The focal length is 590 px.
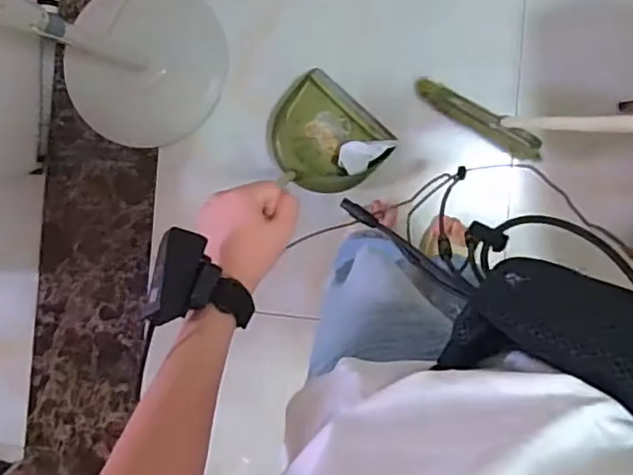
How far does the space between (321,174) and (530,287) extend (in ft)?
3.077

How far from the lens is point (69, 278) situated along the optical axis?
1415 mm

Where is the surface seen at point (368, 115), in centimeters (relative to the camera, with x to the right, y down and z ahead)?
(11.5, -28.1, 132.0)

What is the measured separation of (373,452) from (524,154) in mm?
1027

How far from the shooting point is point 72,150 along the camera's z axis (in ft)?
4.394

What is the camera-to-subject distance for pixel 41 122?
1.384m

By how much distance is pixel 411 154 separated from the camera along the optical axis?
1331 millimetres

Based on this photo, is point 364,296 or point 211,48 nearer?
point 364,296

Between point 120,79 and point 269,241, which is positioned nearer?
point 269,241

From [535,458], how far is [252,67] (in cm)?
116.8

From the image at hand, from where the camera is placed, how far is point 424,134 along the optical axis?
134.5 cm

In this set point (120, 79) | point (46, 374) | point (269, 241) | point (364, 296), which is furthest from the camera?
point (46, 374)

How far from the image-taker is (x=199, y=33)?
1.278 meters

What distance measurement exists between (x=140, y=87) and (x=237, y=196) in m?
0.900

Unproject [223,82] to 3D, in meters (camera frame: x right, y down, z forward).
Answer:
(-0.217, -0.363, 1.324)

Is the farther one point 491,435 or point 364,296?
point 364,296

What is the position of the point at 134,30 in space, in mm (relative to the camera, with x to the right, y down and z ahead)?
(-399, -456, 1224)

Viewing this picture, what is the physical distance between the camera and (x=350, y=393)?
0.420 m

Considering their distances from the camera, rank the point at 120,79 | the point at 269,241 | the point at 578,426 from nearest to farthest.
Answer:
the point at 578,426 → the point at 269,241 → the point at 120,79

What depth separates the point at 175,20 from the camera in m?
1.249

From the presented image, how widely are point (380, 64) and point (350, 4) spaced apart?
0.157 metres

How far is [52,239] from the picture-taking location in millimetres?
1384

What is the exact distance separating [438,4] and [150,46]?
660 millimetres
